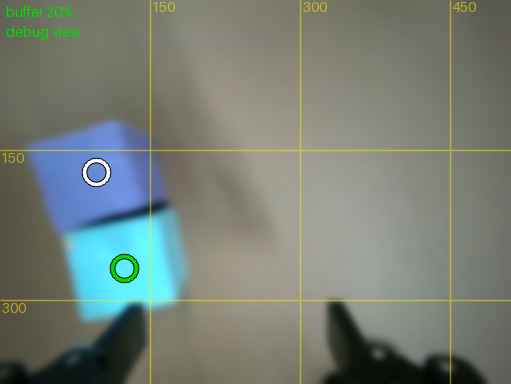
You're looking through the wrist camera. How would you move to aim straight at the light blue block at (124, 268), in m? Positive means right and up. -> (-0.076, +0.007)
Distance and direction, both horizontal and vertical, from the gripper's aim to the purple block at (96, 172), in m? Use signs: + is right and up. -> (-0.090, +0.069)
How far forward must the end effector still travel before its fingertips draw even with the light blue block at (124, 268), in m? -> 0.038
